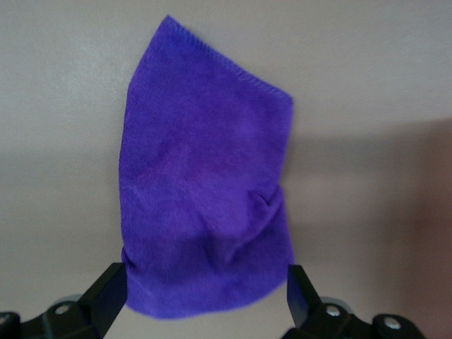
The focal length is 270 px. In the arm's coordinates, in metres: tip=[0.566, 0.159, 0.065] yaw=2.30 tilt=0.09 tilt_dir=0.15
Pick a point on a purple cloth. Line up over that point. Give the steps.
Purple cloth: pixel (207, 248)
Going straight down, the gripper lands at: (216, 237)
Gap right in the image ~ -0.007 m
Gap up in the image ~ -0.010 m
Image right, in the arm's axes = (cos(yaw), sin(yaw)) = (cos(2.30), sin(2.30)) = (-0.666, 0.746)
Image up, in the arm's axes = (-sin(yaw), cos(yaw)) = (-0.746, -0.666)
Move = gap right * image right + gap up * image up = -0.007 * (-0.666, 0.746) + (-0.010) * (-0.746, -0.666) = (0.012, 0.001) m
Target = tip + move = (0.566, 0.159) + (0.012, 0.001) = (0.578, 0.160) m
Distance to move = sqrt(0.012**2 + 0.001**2) = 0.012 m
Lined up before moving (within 0.02 m)? 0.012 < 0.02, so yes
